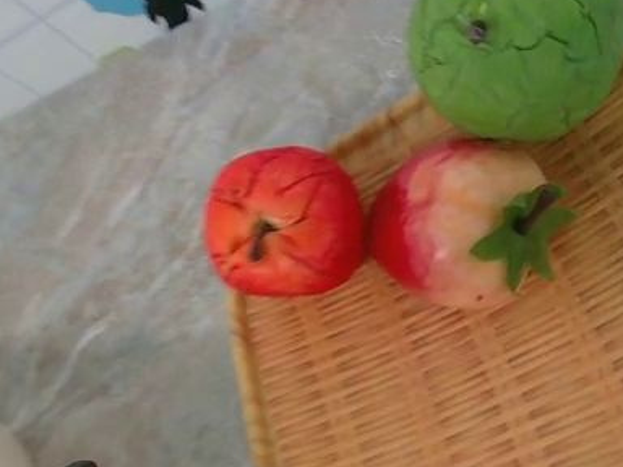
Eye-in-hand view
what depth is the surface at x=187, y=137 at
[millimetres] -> 385
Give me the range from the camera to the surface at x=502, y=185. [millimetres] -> 199
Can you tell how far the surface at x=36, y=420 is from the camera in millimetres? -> 367
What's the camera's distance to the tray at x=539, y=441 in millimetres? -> 200
